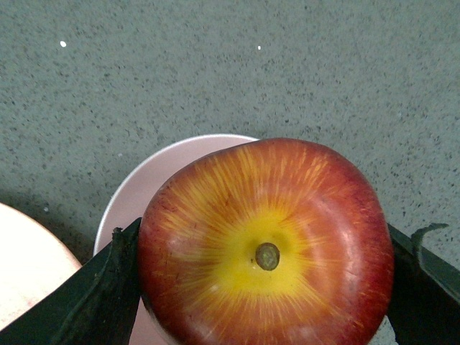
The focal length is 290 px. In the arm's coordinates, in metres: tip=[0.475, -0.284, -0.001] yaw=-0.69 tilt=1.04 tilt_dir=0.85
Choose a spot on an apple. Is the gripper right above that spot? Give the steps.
Apple: pixel (264, 247)
Spot straight below the gripper: (258, 228)
Error right in the image ≈ -0.004 m
Error up in the image ≈ -0.015 m
Image right, in the arm's axes = (cos(yaw), sin(yaw)) = (cos(-0.69), sin(-0.69)) = (0.771, -0.637)
Image up, in the arm's axes = (-sin(yaw), cos(yaw)) = (0.637, 0.771)
Move = error right × image right + error up × image up = -0.004 × (0.771, -0.637) + (-0.015) × (0.637, 0.771) = (-0.013, -0.009) m
Target = tip + move = (0.475, -0.284) + (-0.013, -0.009) = (0.462, -0.293) m
Distance to move = √((-0.013)² + (-0.009)²) = 0.016 m
Lined up (within 0.02 m)? 0.016 < 0.02, so yes
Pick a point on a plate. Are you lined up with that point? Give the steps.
Plate: pixel (130, 200)
Spot straight below the gripper: (258, 228)
Error right in the image ≈ -0.056 m
Error up in the image ≈ 0.024 m
Image right, in the arm's axes = (cos(yaw), sin(yaw)) = (cos(-0.69), sin(-0.69)) = (0.771, -0.637)
Image up, in the arm's axes = (-sin(yaw), cos(yaw)) = (0.637, 0.771)
Move = error right × image right + error up × image up = -0.056 × (0.771, -0.637) + 0.024 × (0.637, 0.771) = (-0.028, 0.054) m
Target = tip + move = (0.475, -0.284) + (-0.028, 0.054) = (0.447, -0.230) m
Distance to move = √((-0.028)² + 0.054²) = 0.061 m
Lined up (within 0.02 m)? 0.061 ≥ 0.02, so no
